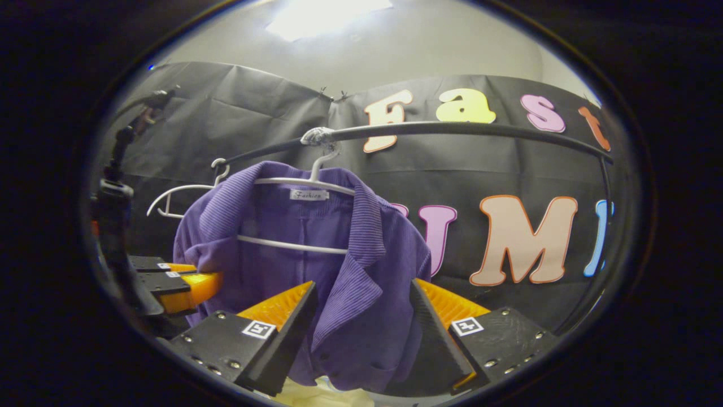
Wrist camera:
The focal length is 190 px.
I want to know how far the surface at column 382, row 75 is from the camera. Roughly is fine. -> 77 centimeters.
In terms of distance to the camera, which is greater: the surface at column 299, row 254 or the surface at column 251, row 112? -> The surface at column 251, row 112.
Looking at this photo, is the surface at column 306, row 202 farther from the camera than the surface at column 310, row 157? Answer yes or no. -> No.
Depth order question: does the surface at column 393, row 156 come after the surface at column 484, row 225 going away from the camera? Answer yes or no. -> Yes.
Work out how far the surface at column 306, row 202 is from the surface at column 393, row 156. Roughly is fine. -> 47 centimeters.
